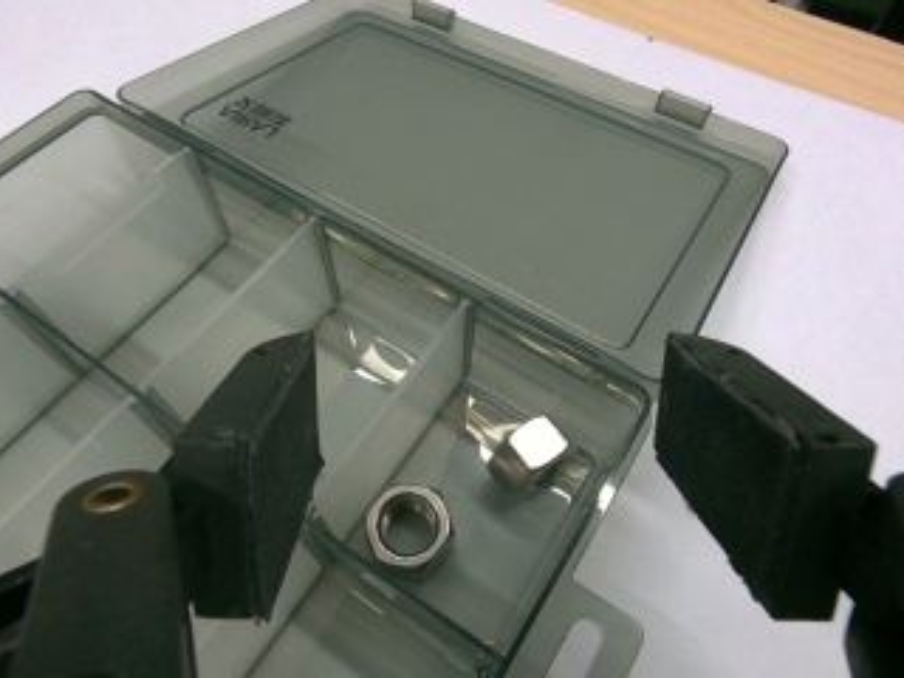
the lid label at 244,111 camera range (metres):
0.23
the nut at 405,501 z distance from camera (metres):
0.15
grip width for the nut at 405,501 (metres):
0.02
